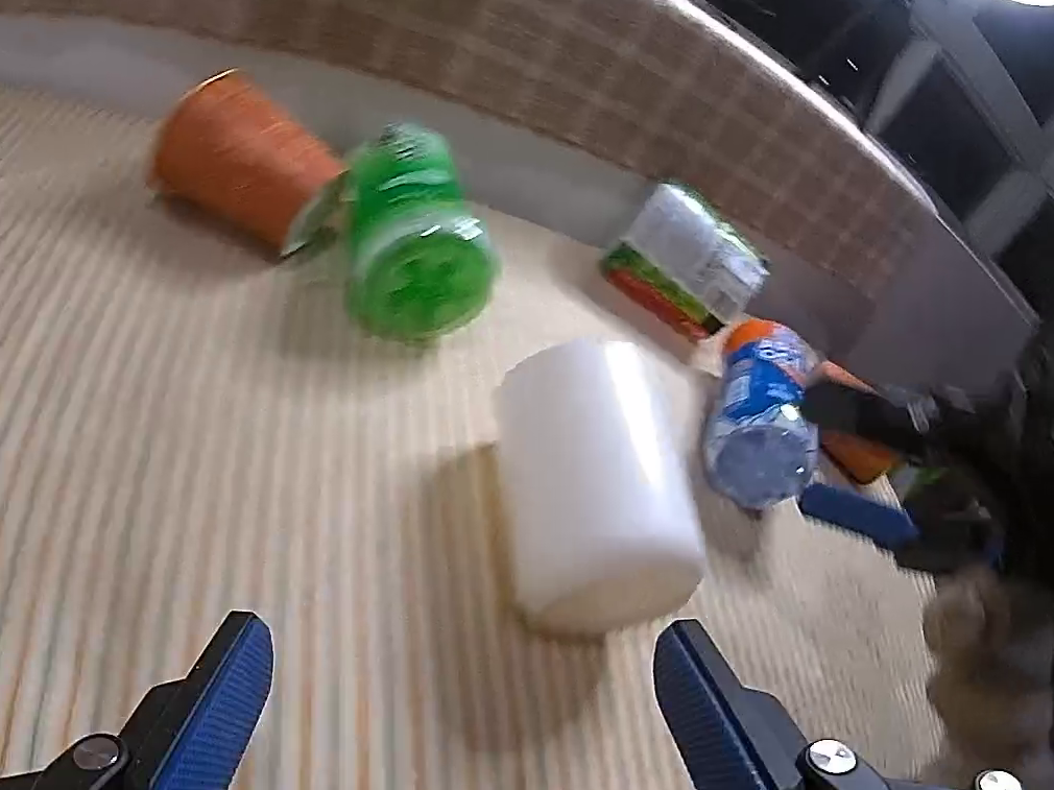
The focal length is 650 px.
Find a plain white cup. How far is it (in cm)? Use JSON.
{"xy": [602, 518], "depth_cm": 21.1}
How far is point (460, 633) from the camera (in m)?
0.230
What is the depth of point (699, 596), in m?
0.295
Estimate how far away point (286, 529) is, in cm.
22.4
